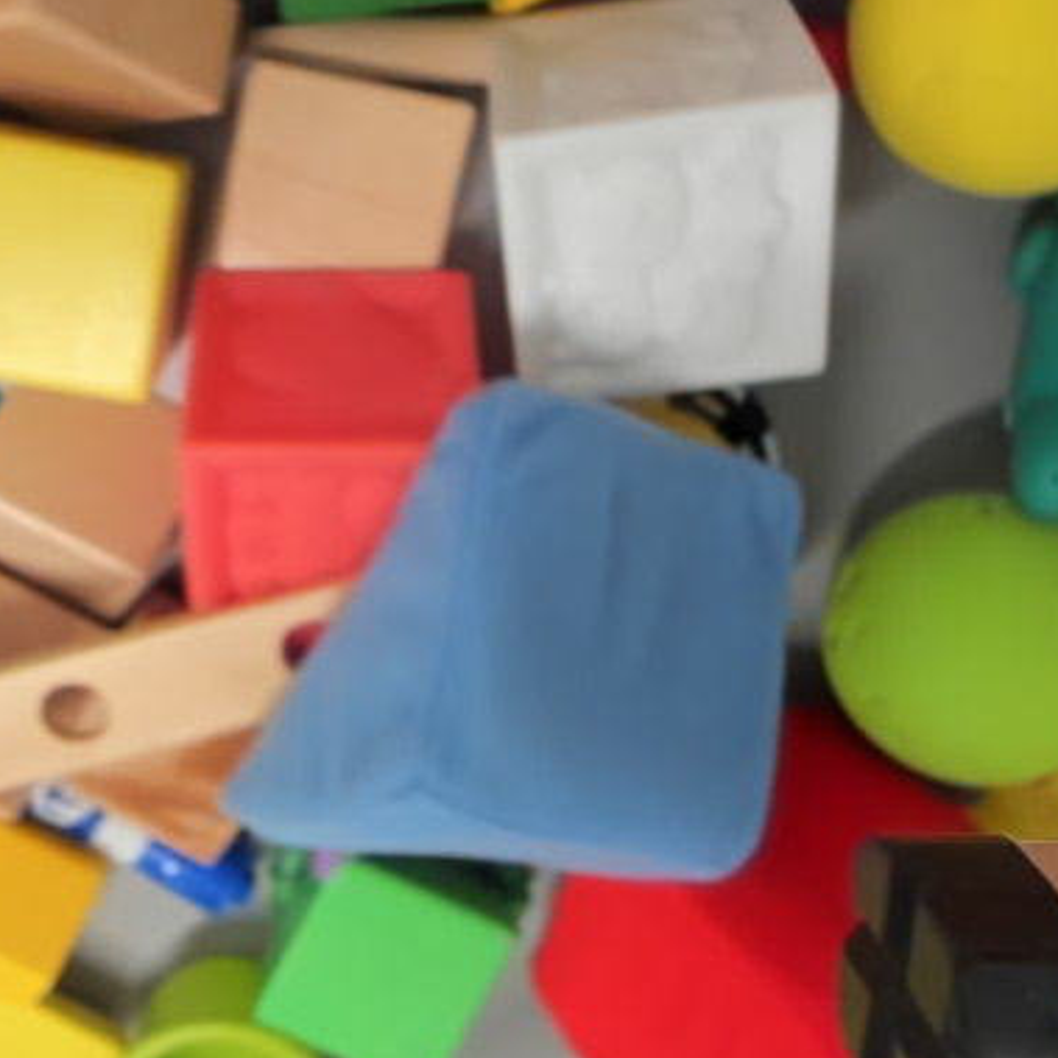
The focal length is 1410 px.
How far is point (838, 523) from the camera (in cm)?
32.3
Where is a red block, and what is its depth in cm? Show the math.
Location: (325, 381)
Edge pixels: (330, 272), (330, 579)
Apparent size = 579 − 272 = 307 px
Physical size ≈ 6.2 cm
Depth = focal length × physical size ÷ apparent size = 1410 × 6.2 ÷ 307 = 28.5 cm
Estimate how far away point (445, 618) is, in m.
0.221
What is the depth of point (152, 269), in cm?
26.4
